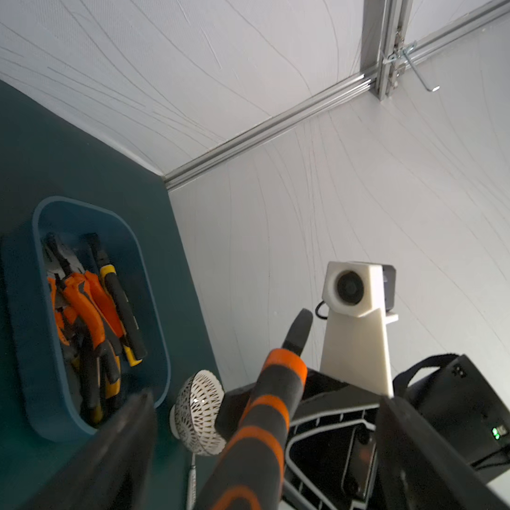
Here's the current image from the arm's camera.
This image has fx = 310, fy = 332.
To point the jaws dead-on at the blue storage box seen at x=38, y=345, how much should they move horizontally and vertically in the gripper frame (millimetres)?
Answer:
left 211 mm, down 126 mm
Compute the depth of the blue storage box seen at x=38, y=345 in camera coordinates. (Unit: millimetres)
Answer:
289 mm
